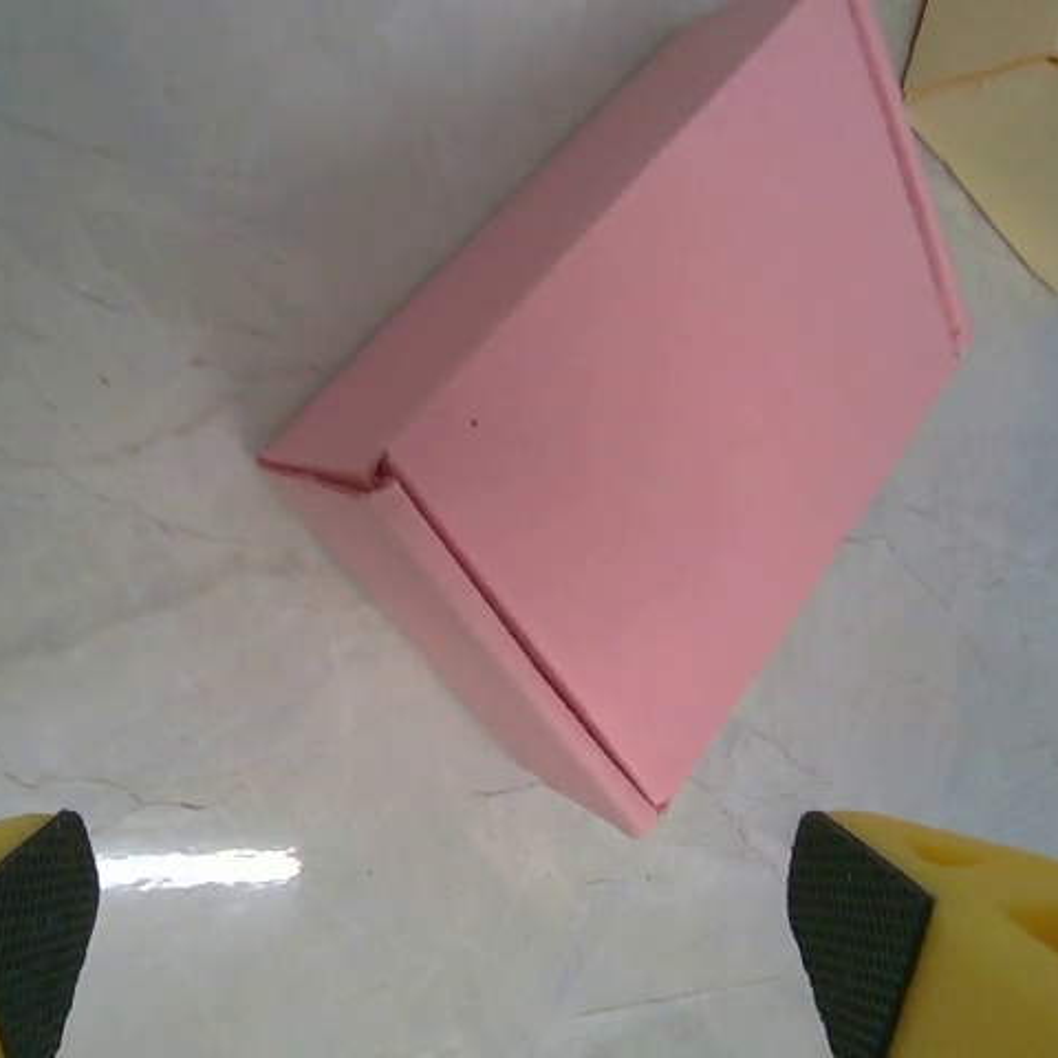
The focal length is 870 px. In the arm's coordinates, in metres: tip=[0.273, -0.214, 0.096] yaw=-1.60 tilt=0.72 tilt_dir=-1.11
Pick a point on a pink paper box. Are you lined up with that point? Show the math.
Pink paper box: pixel (594, 468)
Spot straight below the gripper: (170, 682)
Offset right in the image: about 0.059 m
Offset up in the image: about 0.038 m
Image right, in the arm's axes = (cos(yaw), sin(yaw)) = (cos(-1.60), sin(-1.60)) = (-0.029, -1.000)
Image up, in the arm's axes = (-sin(yaw), cos(yaw)) = (1.000, -0.029)
Move = offset right * image right + offset up * image up = 0.059 * (-0.029, -1.000) + 0.038 * (1.000, -0.029) = (0.036, -0.060) m
Goal = tip + move = (0.273, -0.214) + (0.036, -0.060) = (0.309, -0.274) m
Distance to move = sqrt(0.036^2 + (-0.060)^2) = 0.070 m
Lined up (within 0.02 m)? 0.070 >= 0.02, so no
